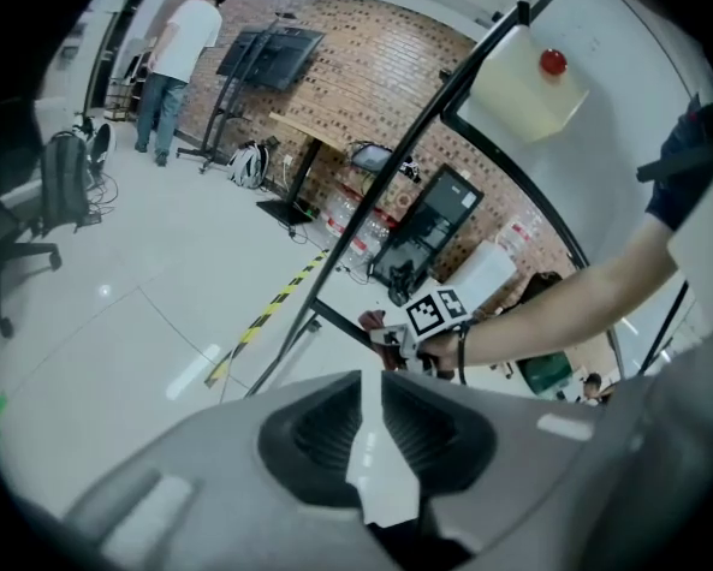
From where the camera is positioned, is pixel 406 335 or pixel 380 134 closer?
pixel 406 335

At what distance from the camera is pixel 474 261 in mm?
1425

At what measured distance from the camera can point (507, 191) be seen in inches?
49.70

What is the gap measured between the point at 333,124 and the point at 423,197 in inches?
44.08

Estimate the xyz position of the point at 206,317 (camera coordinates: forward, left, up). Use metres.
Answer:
(0.584, 0.570, -0.122)

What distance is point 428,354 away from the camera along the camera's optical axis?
0.292 meters

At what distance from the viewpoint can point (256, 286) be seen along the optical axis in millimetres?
827

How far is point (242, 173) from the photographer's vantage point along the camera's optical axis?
4.573 feet

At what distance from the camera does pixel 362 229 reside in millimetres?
1348

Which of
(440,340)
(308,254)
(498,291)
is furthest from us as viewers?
(498,291)

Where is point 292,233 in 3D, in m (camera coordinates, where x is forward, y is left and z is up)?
(1.338, 0.489, 0.395)

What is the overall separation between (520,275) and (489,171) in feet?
3.775

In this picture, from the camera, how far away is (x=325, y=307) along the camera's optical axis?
1.348 feet

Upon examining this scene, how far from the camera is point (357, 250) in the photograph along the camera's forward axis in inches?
53.58

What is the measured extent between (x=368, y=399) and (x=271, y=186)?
2.079 m

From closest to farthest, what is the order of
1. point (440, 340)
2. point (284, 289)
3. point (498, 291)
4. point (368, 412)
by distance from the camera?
point (440, 340) < point (368, 412) < point (284, 289) < point (498, 291)

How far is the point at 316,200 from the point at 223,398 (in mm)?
1750

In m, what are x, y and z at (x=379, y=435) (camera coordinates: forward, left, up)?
(0.589, -0.082, -0.586)

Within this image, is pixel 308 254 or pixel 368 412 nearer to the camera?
pixel 368 412

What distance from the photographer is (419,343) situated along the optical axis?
0.282 m

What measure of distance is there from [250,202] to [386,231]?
3.794 feet

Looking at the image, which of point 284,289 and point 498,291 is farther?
point 498,291

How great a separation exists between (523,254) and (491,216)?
22.72 inches
